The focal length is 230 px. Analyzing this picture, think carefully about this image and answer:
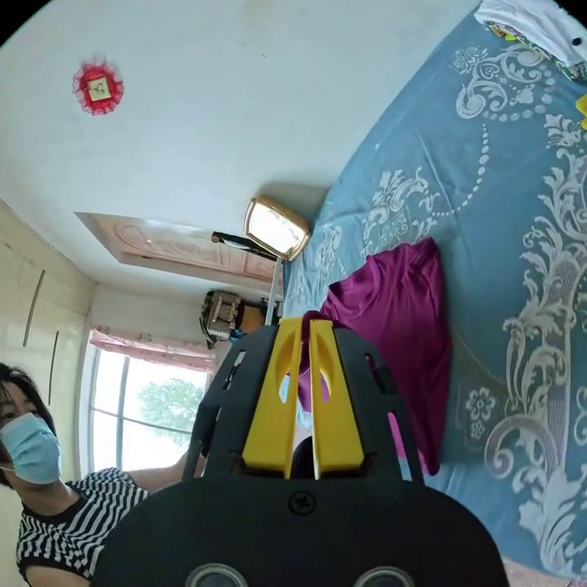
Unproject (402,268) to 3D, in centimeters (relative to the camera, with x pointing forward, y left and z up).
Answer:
(42.5, -21.3, 5.5)

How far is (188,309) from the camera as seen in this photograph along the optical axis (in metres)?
3.568

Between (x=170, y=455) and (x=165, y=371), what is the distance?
1.563m

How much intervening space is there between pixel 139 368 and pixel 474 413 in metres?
4.454

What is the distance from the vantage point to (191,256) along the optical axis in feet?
7.791

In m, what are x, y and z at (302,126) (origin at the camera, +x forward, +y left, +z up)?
(0.784, -0.027, 0.658)

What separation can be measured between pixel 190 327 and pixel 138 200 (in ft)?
8.397

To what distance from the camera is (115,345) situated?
10.421 ft

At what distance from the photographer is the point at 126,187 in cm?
119.3

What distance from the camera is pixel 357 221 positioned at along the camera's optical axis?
71.7 centimetres

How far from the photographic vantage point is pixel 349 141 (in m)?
0.807

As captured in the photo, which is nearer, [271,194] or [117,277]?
[271,194]

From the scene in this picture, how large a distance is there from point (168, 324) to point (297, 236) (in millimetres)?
3070

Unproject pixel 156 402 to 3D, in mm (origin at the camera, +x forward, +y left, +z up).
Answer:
(3294, 2413, -1794)

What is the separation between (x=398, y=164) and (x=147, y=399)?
176.62 inches

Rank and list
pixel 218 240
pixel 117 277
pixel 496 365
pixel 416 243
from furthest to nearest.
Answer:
1. pixel 117 277
2. pixel 218 240
3. pixel 416 243
4. pixel 496 365

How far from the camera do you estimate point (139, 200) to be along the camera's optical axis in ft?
4.340

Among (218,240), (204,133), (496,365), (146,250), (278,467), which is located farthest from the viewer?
(146,250)

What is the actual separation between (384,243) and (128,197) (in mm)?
1638

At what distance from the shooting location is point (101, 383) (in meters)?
3.141

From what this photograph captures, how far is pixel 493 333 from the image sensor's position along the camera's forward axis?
0.218 metres

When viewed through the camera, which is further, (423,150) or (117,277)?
(117,277)

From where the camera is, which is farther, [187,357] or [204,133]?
[187,357]
